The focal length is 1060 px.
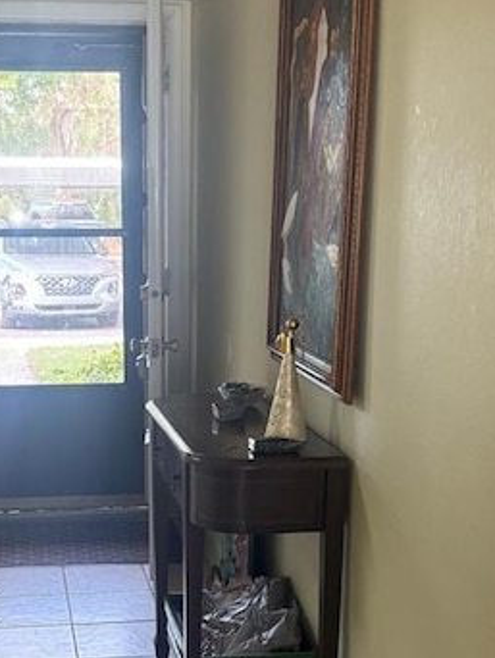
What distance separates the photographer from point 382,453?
2305 mm

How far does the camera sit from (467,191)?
1.88 m

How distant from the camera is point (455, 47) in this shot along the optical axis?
194 cm

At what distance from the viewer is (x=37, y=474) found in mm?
4746

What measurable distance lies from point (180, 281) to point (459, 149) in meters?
2.46

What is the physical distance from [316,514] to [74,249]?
2469mm

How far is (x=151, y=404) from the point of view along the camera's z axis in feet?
10.7

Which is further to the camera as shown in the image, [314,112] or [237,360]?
[237,360]

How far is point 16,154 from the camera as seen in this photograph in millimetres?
4557

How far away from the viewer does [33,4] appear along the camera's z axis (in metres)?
4.36

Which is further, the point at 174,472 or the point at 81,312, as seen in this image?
the point at 81,312

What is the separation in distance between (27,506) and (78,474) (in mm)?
275

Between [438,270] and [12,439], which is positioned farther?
[12,439]

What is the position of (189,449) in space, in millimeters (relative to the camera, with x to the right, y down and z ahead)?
(-143, 299, 2607)

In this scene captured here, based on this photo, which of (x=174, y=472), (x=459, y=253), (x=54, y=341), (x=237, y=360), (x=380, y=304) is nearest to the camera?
(x=459, y=253)

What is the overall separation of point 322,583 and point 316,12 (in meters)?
1.38

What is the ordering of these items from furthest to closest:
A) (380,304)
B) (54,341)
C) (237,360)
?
1. (54,341)
2. (237,360)
3. (380,304)

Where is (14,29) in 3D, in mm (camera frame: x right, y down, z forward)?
(-963, -1220, 4458)

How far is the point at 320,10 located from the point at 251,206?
0.85 m

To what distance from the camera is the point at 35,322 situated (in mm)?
4651

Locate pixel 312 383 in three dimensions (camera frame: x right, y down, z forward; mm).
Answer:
(168, 147, 2789)

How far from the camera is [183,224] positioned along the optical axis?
4.26m

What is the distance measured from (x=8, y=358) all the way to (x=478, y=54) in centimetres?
321
